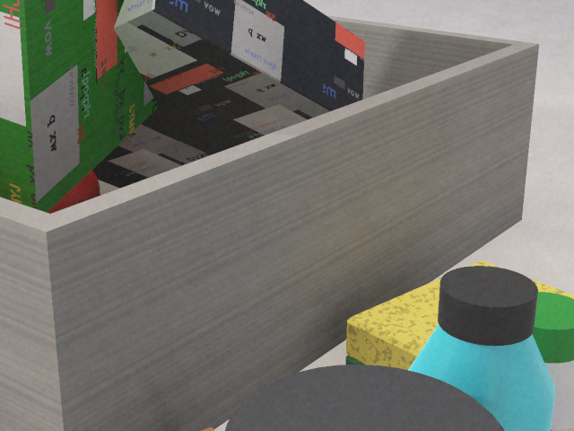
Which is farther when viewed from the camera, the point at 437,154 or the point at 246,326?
the point at 437,154

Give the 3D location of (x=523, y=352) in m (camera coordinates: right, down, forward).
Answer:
(0.072, 0.042, 0.303)

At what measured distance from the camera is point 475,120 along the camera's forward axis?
1.895ft

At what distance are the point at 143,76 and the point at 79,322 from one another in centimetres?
21.0

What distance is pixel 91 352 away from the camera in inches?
14.16

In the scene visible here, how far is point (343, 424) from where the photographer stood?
0.27 m

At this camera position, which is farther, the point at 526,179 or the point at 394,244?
the point at 526,179

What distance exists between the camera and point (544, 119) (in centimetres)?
90.5

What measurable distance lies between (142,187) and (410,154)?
194mm

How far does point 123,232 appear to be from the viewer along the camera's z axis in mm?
359

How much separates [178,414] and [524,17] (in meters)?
1.13

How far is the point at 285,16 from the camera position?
1.765 feet

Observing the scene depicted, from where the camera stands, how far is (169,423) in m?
0.41

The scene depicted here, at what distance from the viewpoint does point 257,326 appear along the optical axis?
17.44 inches

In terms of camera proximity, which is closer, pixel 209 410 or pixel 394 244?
pixel 209 410

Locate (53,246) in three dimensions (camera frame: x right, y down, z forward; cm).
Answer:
(-7.9, 1.0, 33.3)

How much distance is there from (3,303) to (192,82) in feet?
0.68
